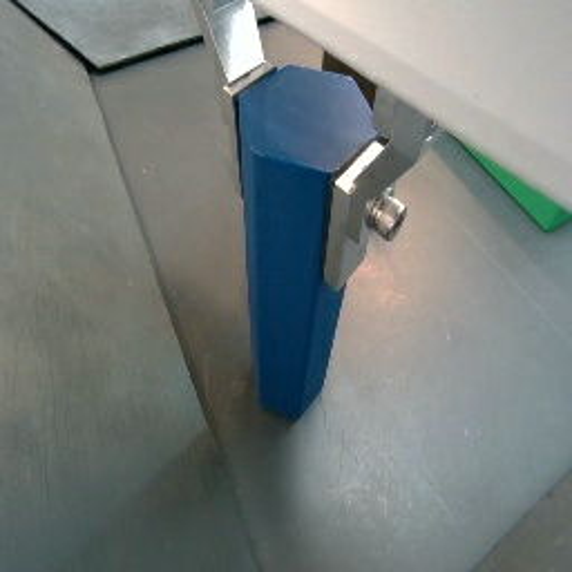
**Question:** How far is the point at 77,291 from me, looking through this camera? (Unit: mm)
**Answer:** Around 204 mm

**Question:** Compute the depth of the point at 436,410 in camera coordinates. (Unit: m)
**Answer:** Around 0.229 m

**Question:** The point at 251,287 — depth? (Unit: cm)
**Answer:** Around 16.6 cm

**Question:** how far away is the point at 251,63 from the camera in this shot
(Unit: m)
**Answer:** Around 0.141 m

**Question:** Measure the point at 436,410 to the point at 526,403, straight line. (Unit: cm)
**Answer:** Around 6.1 cm

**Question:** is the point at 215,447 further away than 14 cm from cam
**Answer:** Yes

